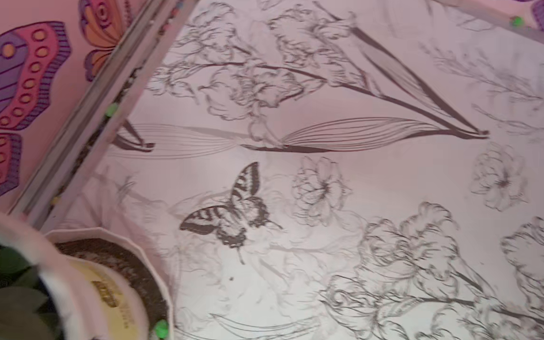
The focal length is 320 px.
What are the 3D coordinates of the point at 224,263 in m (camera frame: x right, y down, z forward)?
(-0.042, 0.078, 0.279)

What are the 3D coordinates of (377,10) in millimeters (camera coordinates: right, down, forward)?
(120, -171, 372)

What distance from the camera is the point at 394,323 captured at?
0.883 ft

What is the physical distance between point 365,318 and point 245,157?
0.173 m

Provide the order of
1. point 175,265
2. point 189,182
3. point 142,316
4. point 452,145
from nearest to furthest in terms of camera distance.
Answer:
1. point 142,316
2. point 175,265
3. point 189,182
4. point 452,145

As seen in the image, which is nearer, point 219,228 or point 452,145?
point 219,228

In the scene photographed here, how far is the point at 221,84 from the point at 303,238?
0.170 meters

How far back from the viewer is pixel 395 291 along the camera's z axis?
277 millimetres

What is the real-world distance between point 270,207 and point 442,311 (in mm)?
171

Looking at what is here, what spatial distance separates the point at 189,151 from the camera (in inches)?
12.26

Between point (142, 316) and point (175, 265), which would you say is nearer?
point (142, 316)

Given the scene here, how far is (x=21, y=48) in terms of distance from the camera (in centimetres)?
28.8

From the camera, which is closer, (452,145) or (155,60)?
(452,145)

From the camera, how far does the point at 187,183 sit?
301 mm

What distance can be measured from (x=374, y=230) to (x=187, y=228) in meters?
0.172

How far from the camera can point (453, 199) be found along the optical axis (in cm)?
30.5

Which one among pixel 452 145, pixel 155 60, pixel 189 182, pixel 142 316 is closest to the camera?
pixel 142 316

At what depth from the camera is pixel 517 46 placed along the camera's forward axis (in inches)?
14.27

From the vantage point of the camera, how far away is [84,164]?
31.2 centimetres

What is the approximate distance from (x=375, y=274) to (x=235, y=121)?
0.190 meters

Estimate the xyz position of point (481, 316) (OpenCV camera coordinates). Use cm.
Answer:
(18.0, 11.8, 27.4)

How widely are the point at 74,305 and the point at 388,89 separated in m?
0.322

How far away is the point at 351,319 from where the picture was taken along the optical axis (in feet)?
0.882
